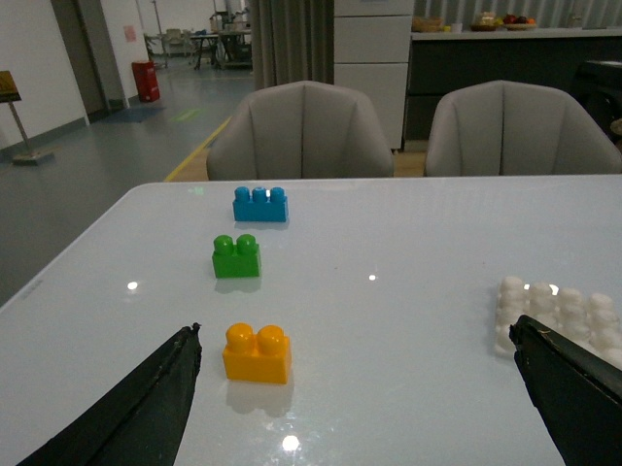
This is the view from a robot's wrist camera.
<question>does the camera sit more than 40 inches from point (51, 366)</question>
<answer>No.</answer>
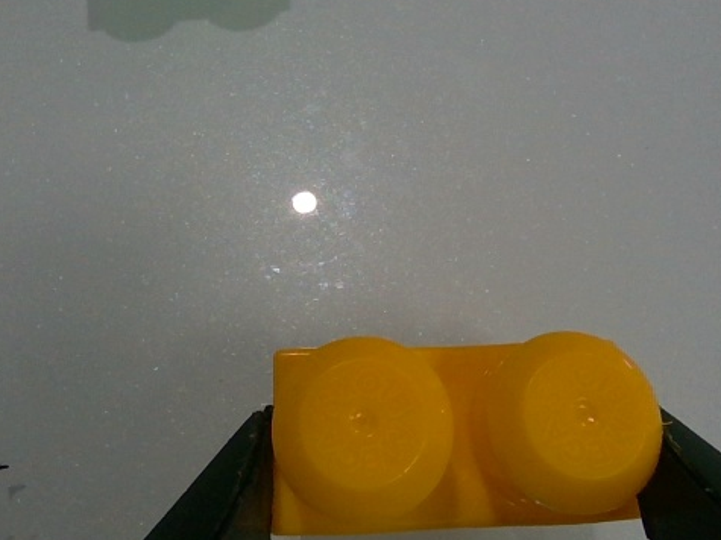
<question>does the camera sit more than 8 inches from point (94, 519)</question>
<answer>No.</answer>
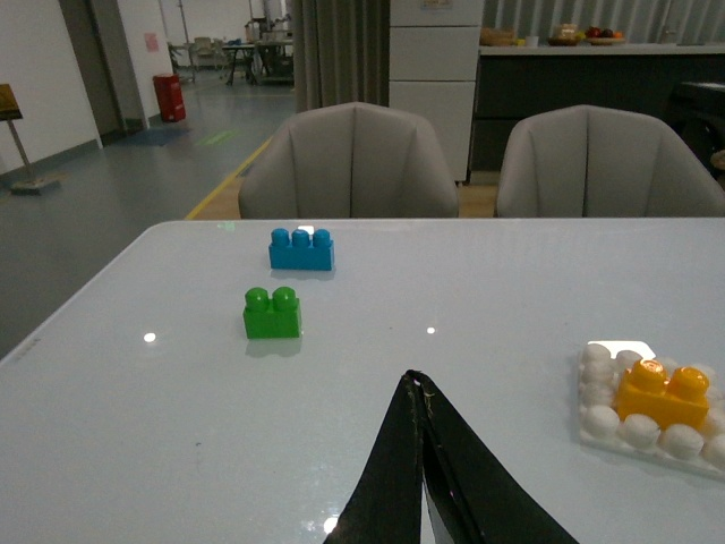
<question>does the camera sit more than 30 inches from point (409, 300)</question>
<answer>No.</answer>
